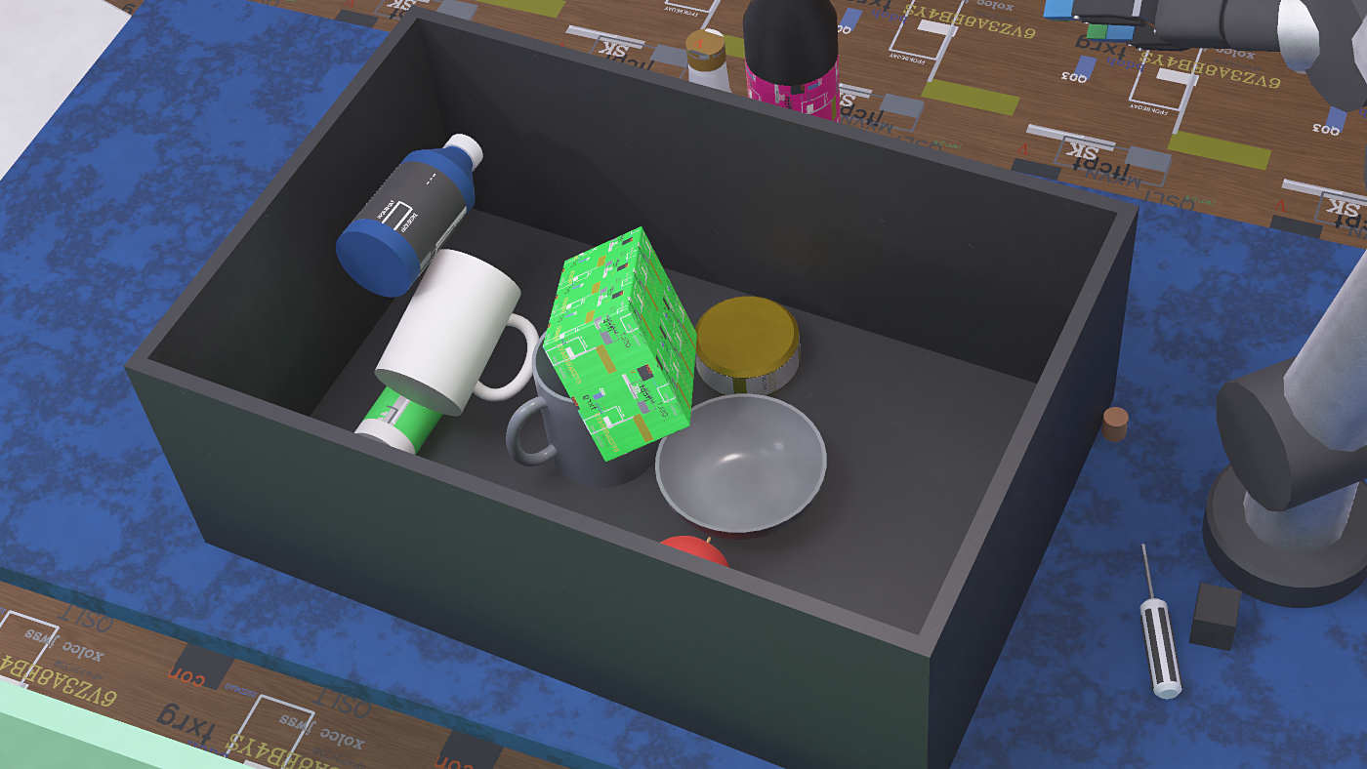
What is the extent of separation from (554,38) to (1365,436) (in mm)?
1984

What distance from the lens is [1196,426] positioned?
5.284ft

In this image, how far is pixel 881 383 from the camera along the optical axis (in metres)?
1.66

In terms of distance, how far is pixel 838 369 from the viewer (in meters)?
1.67

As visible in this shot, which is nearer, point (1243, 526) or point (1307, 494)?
point (1307, 494)

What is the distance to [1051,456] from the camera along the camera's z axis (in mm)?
1439

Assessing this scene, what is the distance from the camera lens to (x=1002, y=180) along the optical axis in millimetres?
1489

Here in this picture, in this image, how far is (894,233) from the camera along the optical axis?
158.6 cm

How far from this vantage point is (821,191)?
158.7 centimetres

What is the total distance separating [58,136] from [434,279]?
0.53 m

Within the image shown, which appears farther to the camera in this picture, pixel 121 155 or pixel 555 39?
pixel 555 39

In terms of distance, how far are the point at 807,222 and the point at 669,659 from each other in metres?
0.39

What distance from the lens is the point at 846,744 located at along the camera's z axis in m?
1.39

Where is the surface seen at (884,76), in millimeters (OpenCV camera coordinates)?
(295, -452, 3045)

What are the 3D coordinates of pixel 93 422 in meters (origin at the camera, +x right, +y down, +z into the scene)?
(-0.484, 0.031, 1.702)

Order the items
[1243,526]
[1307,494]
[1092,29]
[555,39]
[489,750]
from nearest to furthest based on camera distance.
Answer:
[1307,494]
[1243,526]
[1092,29]
[489,750]
[555,39]

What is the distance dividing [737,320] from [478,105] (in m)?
0.28
